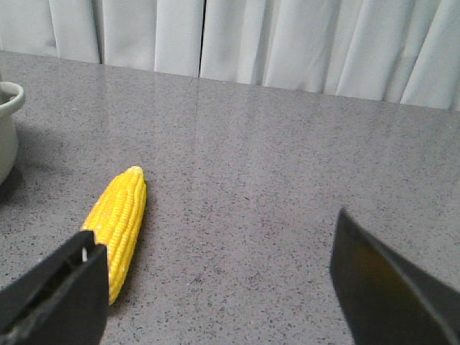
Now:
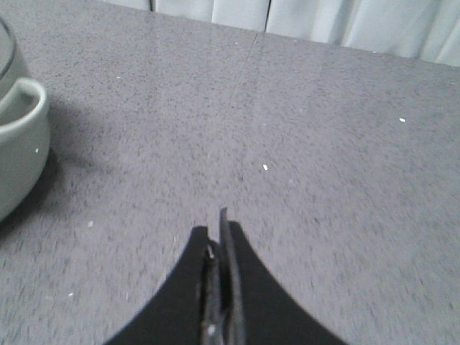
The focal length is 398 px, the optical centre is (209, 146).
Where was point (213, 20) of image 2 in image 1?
[155, 69]
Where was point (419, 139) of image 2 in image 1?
[324, 144]
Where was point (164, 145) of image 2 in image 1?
[117, 154]
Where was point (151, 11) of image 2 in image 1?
[101, 64]
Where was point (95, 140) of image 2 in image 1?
[56, 153]
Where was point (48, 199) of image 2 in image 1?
[15, 194]
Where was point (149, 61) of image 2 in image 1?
[101, 98]
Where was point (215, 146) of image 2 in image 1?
[161, 154]
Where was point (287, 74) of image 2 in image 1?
[219, 104]
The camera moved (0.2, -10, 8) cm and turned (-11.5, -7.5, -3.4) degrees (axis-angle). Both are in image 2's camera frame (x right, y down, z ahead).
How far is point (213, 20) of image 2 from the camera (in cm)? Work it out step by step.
Same point in image 1: (155, 69)
Lens distortion: small
With the camera's turn undone = (155, 69) rotated by (11.5, 7.5, 3.4) degrees = (213, -19)
Disparity in y = -19 - 20 = -39 px
Pixels from centre = -19 - 146 = -165 px
Depth = (focal length × move down - pixels from centre × move ahead) / disparity = (398 × (-10) - (-165) × 8) / (-39) = (-3980 - (-1320)) / (-39) = -2660 / (-39) = 68.2 cm
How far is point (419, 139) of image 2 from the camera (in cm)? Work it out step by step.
Same point in image 1: (324, 144)
Lens distortion: small
With the camera's turn undone = (324, 144) rotated by (11.5, 7.5, 3.4) degrees = (389, 70)
Disparity in y = 70 - 139 = -69 px
Pixels from centre = 70 - 146 = -76 px
Depth = (focal length × move down - pixels from centre × move ahead) / disparity = (398 × (-10) - (-76) × 8) / (-69) = (-3980 - (-608)) / (-69) = -3372 / (-69) = 48.9 cm
